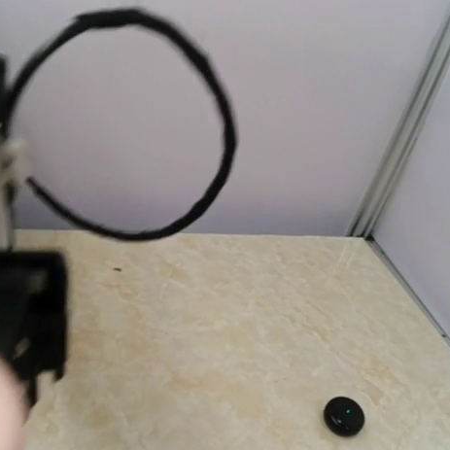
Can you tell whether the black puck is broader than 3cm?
Yes

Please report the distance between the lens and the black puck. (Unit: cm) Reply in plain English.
Maybe 52.9cm.

